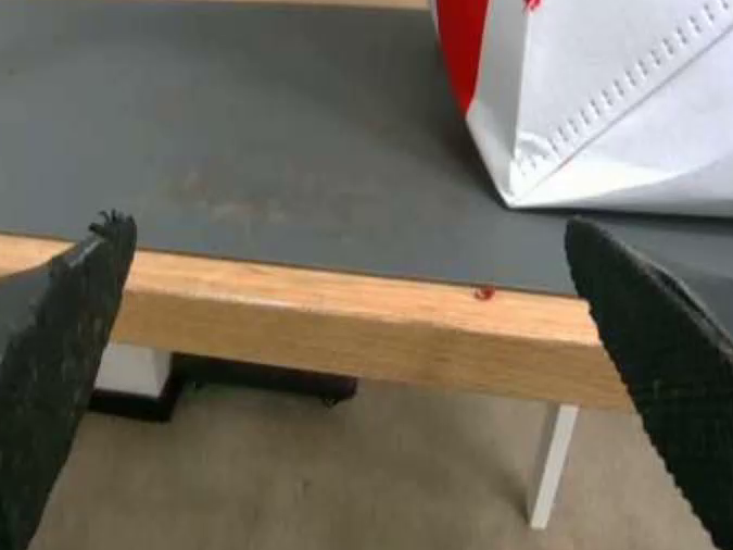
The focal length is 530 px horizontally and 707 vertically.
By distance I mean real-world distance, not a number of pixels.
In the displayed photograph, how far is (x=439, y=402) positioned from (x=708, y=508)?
47.78 inches

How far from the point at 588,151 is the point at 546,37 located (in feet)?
0.15

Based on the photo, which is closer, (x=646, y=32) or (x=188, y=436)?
(x=646, y=32)

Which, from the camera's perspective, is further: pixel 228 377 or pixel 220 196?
pixel 228 377

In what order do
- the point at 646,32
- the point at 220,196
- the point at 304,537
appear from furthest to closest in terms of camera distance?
1. the point at 304,537
2. the point at 220,196
3. the point at 646,32

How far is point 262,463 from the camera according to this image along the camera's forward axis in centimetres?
113.5

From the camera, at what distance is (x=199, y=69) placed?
0.40 meters

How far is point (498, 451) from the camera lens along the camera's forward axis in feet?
3.94

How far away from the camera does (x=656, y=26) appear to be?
0.23 metres

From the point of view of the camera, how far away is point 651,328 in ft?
0.34

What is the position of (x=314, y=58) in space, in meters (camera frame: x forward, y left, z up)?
(0.427, 0.043, 0.134)

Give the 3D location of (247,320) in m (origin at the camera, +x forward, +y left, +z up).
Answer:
(0.225, 0.051, -0.014)

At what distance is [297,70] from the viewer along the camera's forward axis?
1.324 feet

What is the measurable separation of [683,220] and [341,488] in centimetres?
93.0

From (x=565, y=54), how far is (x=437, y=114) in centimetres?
12.3

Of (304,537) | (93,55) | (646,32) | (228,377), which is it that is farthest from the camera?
(228,377)

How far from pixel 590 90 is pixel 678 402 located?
0.557ft

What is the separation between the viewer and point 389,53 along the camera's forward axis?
0.44 m

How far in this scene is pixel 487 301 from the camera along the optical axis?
22.7 cm

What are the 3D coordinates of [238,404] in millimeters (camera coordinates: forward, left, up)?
(1246, 305, -230)

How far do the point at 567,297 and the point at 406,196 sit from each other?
0.09 meters

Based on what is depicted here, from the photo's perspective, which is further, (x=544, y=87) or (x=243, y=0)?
(x=243, y=0)

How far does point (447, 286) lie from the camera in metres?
0.23
